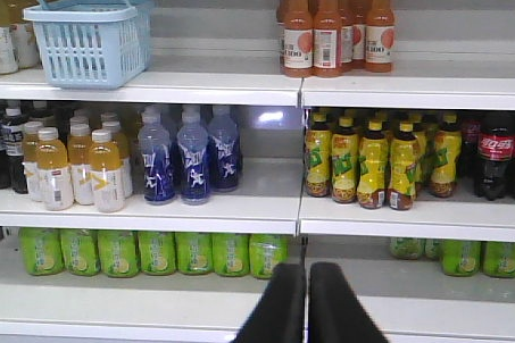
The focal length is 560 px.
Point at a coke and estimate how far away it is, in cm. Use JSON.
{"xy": [496, 139], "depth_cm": 129.0}
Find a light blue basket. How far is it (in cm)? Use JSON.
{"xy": [94, 40], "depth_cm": 108.3}
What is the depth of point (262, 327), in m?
0.092
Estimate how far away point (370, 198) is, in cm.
128.2
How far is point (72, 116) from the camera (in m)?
1.355
